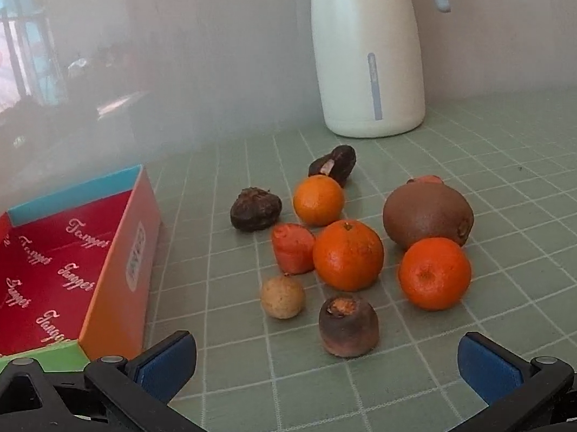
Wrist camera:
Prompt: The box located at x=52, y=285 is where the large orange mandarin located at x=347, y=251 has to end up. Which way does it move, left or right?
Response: Left.

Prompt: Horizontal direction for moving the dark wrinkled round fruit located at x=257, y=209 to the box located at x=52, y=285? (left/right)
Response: Left.

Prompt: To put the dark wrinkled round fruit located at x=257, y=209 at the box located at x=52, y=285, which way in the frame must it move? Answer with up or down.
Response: Down.

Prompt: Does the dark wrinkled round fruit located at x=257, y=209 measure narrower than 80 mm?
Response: Yes.

